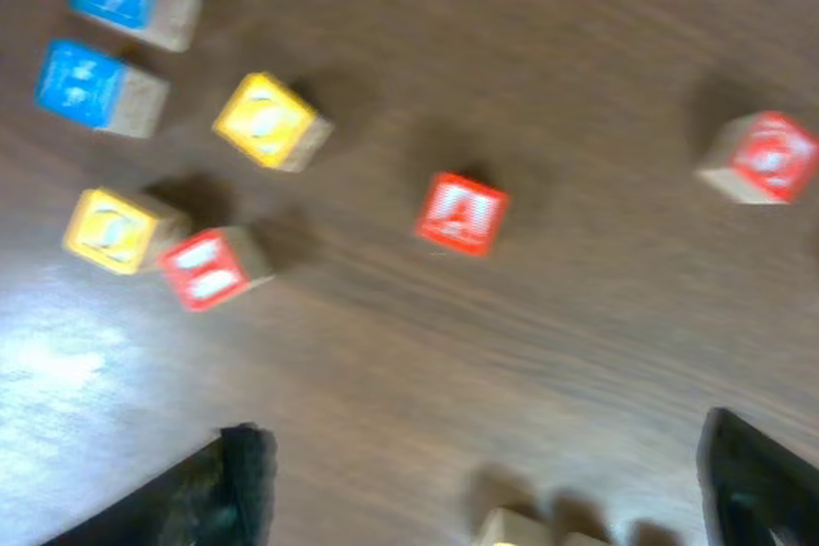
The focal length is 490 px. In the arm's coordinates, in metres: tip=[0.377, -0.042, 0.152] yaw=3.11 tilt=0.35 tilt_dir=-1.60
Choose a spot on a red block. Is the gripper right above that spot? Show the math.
Red block: pixel (464, 207)
Going straight down, the gripper lands at: (469, 306)
Offset right in the picture ≈ -0.003 m
Offset up in the picture ≈ 0.050 m
Picture right, in the arm's axes = (cos(yaw), sin(yaw)) = (cos(3.11), sin(3.11)) = (-1.000, 0.032)
Picture up, in the arm's axes = (-sin(yaw), cos(yaw)) = (-0.032, -1.000)
Move = offset right * picture right + offset up * picture up = -0.003 * (-1.000, 0.032) + 0.050 * (-0.032, -1.000) = (0.001, -0.050) m
New position = tip + move = (0.377, -0.042) + (0.001, -0.050) = (0.378, -0.092) m
Length of the move = sqrt(0.001^2 + (-0.050)^2) = 0.050 m
Lined up (within 0.02 m)? 0.050 >= 0.02, so no
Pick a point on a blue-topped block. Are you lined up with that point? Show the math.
Blue-topped block: pixel (81, 81)
Going straight down, the gripper lands at: (469, 306)
Offset right in the picture ≈ -0.170 m
Offset up in the picture ≈ 0.103 m
Picture right, in the arm's axes = (cos(yaw), sin(yaw)) = (cos(3.11), sin(3.11)) = (-1.000, 0.032)
Picture up, in the arm's axes = (-sin(yaw), cos(yaw)) = (-0.032, -1.000)
Move = offset right * picture right + offset up * picture up = -0.170 * (-1.000, 0.032) + 0.103 * (-0.032, -1.000) = (0.167, -0.108) m
New position = tip + move = (0.377, -0.042) + (0.167, -0.108) = (0.544, -0.150) m
Length of the move = sqrt(0.167^2 + (-0.108)^2) = 0.199 m
Lined up (within 0.02 m)? 0.199 >= 0.02, so no
